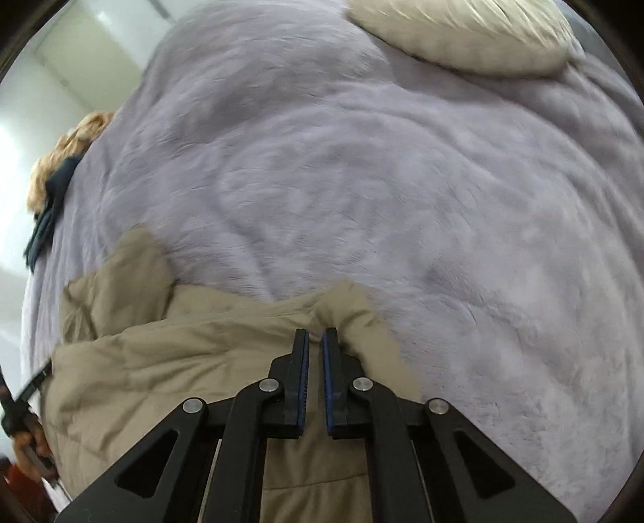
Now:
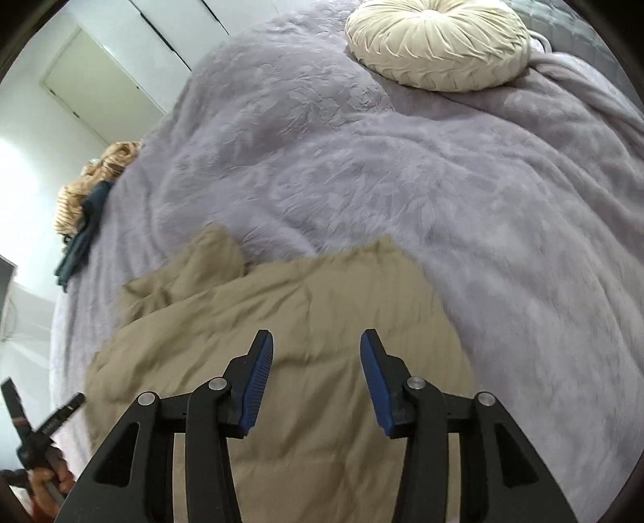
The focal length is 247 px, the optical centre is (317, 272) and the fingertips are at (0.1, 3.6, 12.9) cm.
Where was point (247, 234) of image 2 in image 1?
[179, 240]
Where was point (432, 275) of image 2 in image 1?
[424, 343]
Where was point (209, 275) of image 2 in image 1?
[121, 306]
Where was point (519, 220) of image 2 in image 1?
[556, 264]
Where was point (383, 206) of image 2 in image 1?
[364, 216]
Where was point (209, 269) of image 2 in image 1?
[119, 299]
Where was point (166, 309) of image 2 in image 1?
[83, 347]
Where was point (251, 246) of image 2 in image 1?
[181, 258]
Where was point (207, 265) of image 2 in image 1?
[117, 293]
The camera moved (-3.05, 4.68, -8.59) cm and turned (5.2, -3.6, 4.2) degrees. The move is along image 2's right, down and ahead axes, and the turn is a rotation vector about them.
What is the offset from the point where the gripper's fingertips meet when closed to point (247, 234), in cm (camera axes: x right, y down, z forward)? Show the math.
In image 1: (179, 240)
Lens distortion: too large to triangulate
Depth by eye ≈ 32.1 cm
Right of the camera ≈ -9.4 cm
Down from the camera ≈ -5.2 cm
Offset = (right, down, depth) - fingertips = (-9.4, -5.2, 32.1) - (0.1, 3.6, 12.9) = (-9.5, -8.8, 19.2) cm
Between the fingers? no
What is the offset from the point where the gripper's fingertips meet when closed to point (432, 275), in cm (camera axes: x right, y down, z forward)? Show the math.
In image 1: (424, 343)
Lens distortion: large, but it has little effect on this depth
With the camera's turn undone = (424, 343) rotated by (-5.2, 3.6, -4.2) degrees = (453, 361)
Shift in y = 361 - 275 = 86 px
Pixels from centre = 361 - 272 = 89 px
Depth = (focal length · move down - pixels from centre · move ahead) / shift = (247 · 4.68 - 89 · (-8.59)) / 86 = (1155.96 - (-764.51)) / 86 = 1920.47 / 86 = 22.3 cm
Right of the camera ≈ 11.2 cm
Down from the camera ≈ 0.3 cm
Offset = (right, down, depth) - fingertips = (11.2, 0.3, 22.3) - (0.1, 3.6, 12.9) = (11.1, -3.3, 9.4) cm
Between the fingers? no
